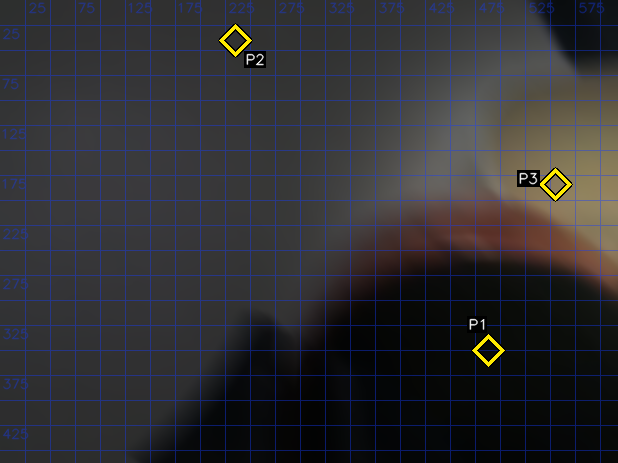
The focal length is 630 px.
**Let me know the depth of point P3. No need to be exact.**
43 cm.

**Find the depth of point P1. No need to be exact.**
13 cm.

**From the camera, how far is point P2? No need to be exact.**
48 cm.

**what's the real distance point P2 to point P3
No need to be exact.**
26 cm.

